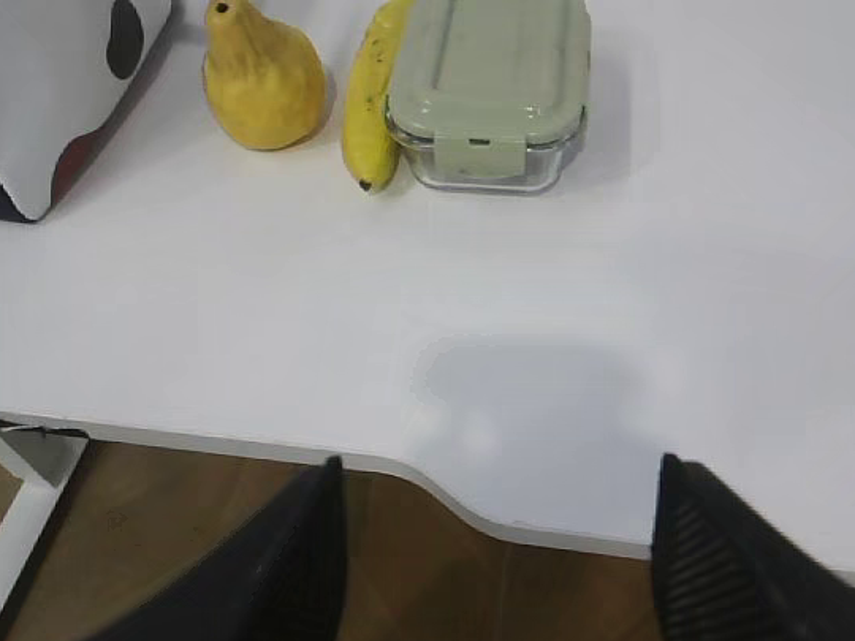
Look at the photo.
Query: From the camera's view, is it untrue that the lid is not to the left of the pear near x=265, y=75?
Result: No
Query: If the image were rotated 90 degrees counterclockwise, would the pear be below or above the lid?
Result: Below
